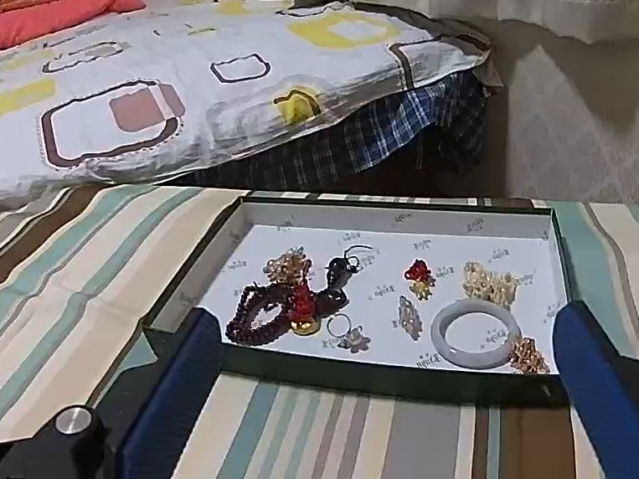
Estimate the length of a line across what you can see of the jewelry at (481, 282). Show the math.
Real size ≈ 4.8 cm
Edge pixels: (463, 277), (516, 292)
Size in pixels = √((516 - 463)² + (292 - 277)²) = 55 px
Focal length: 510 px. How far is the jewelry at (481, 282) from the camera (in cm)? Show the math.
Distance from the camera = focal length · real size / size in pixels = 510 · 4.8 / 55 = 44.5 cm
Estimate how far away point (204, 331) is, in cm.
10.4
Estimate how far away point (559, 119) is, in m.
1.018
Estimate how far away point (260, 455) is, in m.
0.296
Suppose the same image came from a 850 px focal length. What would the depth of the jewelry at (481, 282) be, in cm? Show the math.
Distance from the camera = focal length · real size / size in pixels = 850 · 4.8 / 55 = 74.2 cm
